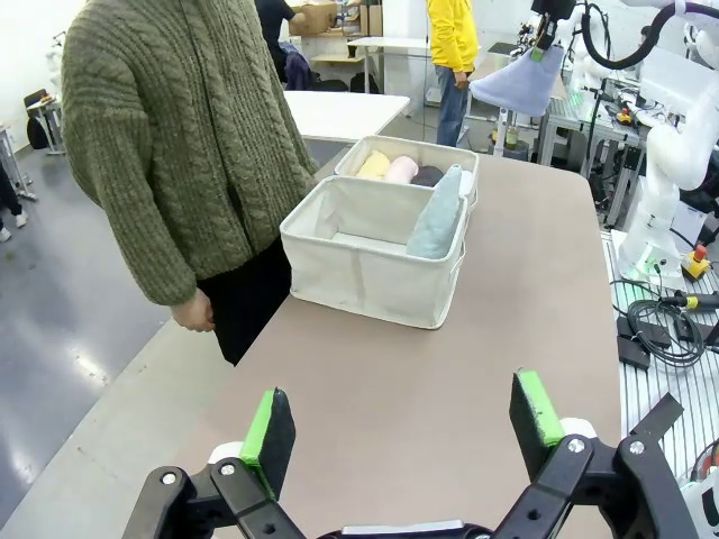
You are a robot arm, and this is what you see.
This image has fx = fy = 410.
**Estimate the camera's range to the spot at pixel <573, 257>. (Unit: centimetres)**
I'd estimate 79.2 centimetres.

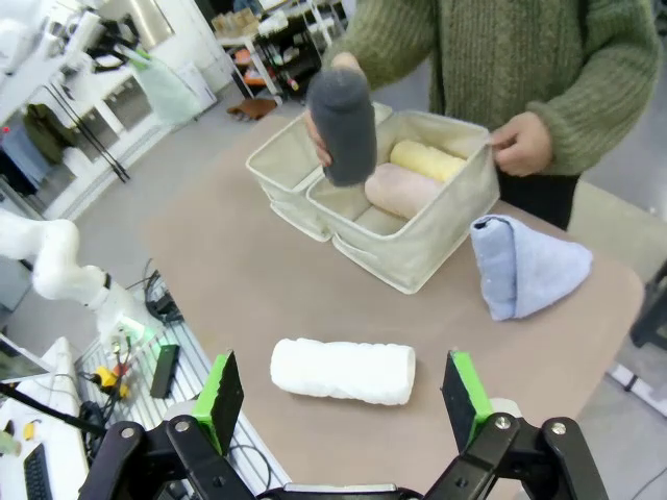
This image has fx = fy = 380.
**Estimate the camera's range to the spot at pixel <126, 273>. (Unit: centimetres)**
I'd estimate 253.7 centimetres.

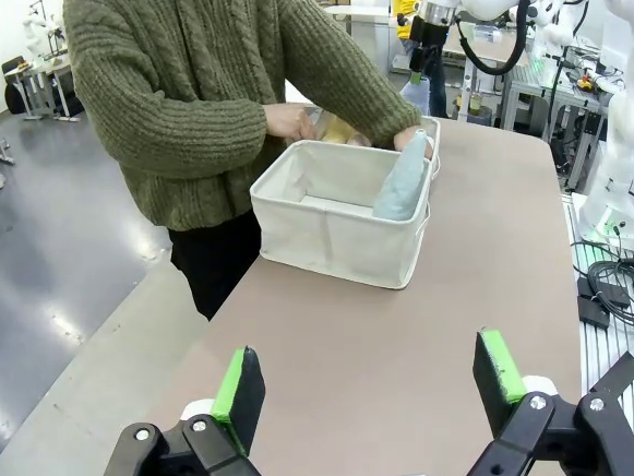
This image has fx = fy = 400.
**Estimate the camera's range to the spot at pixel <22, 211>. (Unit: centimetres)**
I'd estimate 249.4 centimetres.

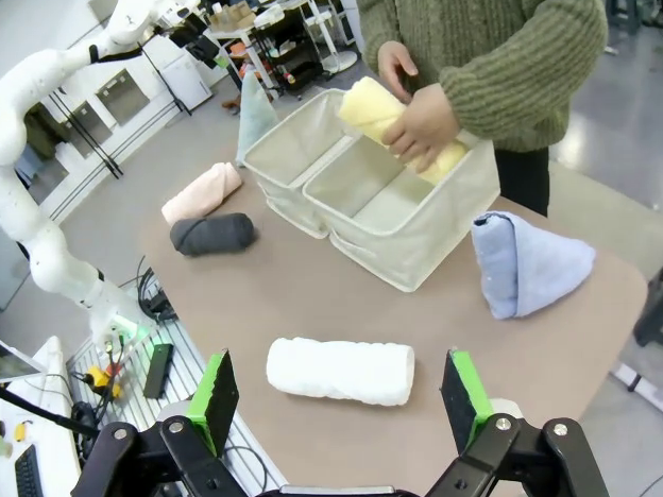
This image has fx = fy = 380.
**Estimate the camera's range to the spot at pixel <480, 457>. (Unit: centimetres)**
I'd estimate 8.1 centimetres.

